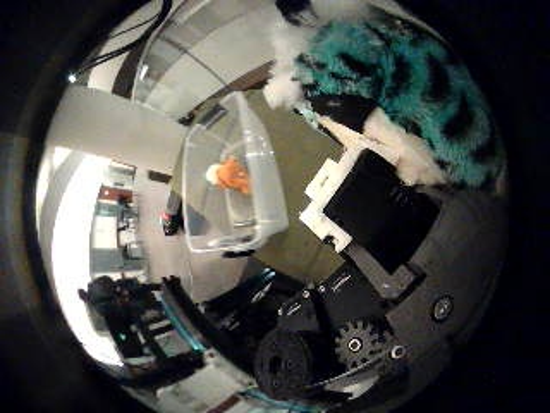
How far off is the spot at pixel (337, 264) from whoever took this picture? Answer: The depth is 33.6 cm.
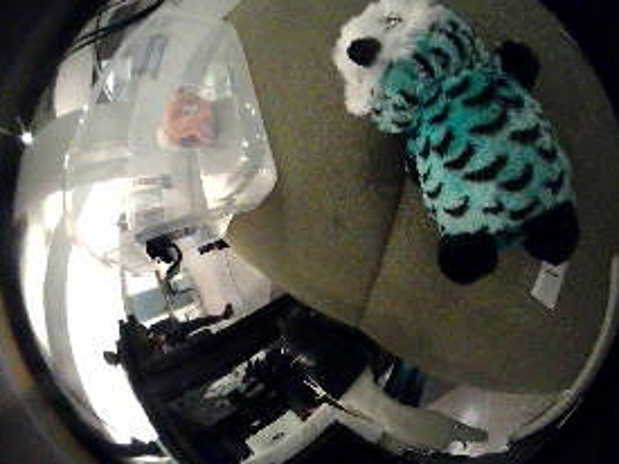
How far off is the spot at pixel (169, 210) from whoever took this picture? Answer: The depth is 10.3 cm.
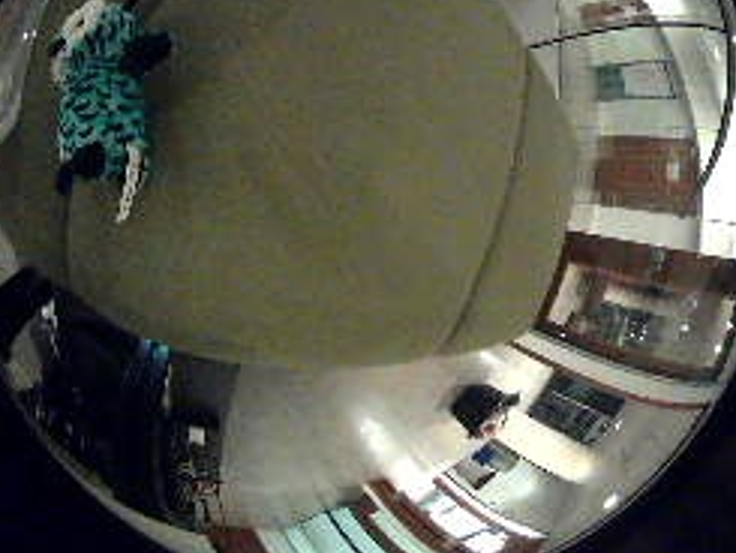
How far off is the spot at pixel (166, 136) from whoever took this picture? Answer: The depth is 11.9 cm.
